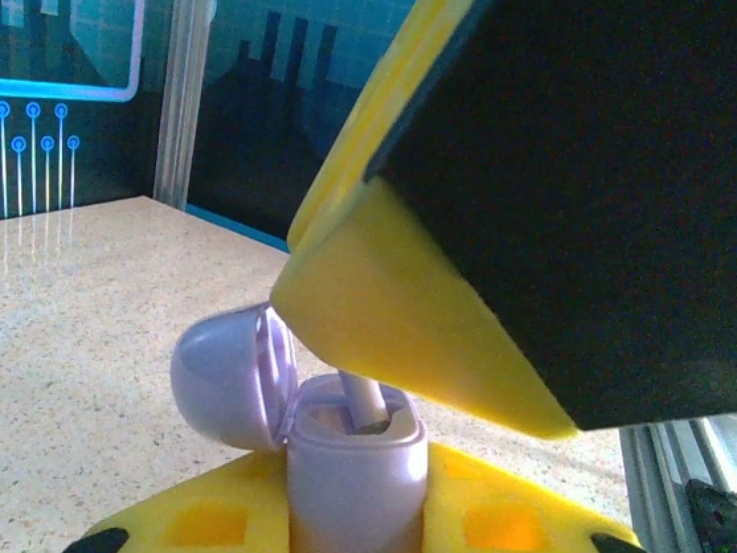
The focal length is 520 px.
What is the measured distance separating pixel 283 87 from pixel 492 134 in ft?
2.444

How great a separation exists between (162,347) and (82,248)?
8.66 inches

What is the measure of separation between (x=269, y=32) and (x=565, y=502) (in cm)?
75.6

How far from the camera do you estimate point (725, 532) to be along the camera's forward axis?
1.299ft

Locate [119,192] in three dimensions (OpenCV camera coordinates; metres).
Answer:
(-0.367, -0.124, 0.745)

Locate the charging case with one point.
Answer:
(356, 500)

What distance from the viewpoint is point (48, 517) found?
26.7 cm

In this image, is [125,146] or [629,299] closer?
[629,299]

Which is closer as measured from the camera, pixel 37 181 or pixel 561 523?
pixel 561 523

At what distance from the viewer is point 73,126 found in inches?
25.02

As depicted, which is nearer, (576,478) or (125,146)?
(576,478)

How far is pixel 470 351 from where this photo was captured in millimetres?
51

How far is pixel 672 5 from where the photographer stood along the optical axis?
1.28 inches

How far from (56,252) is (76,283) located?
78 mm

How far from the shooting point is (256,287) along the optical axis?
592 millimetres

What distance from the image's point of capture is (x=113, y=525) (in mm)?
65

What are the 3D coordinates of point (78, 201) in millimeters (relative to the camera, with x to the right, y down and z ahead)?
(-392, -101, 680)

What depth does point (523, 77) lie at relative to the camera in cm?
3.5
